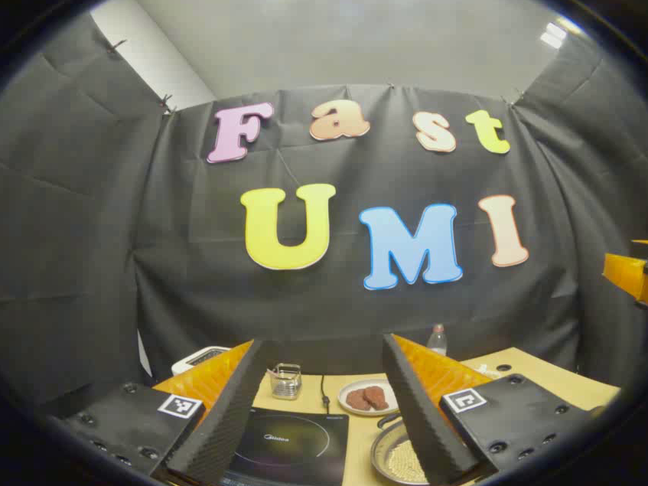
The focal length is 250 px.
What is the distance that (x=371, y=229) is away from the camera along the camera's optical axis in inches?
34.25

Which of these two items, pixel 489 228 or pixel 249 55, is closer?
pixel 489 228

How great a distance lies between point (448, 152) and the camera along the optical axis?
3.016 ft

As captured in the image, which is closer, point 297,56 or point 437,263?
point 437,263

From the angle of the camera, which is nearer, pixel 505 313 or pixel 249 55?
pixel 505 313

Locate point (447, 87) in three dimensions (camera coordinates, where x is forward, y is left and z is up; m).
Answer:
(1.998, -1.446, 1.993)

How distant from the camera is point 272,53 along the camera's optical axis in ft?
5.95

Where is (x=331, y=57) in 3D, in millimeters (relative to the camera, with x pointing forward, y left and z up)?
(1878, -110, 2229)

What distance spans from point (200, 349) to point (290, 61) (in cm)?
297.0

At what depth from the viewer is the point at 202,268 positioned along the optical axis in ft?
2.78

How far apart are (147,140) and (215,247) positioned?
80.2 cm

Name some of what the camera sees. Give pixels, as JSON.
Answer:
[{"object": "thin dark handle", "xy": [389, 418]}, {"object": "shallow round metal pot", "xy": [400, 456]}, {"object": "light wooden table", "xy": [560, 376]}, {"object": "black glass induction cooktop", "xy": [284, 448]}]

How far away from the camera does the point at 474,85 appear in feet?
5.94

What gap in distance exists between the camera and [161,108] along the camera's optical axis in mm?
998

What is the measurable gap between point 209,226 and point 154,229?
0.28m

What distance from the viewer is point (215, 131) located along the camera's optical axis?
1.01 metres

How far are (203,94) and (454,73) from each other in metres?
2.92

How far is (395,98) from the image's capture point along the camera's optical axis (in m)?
1.02
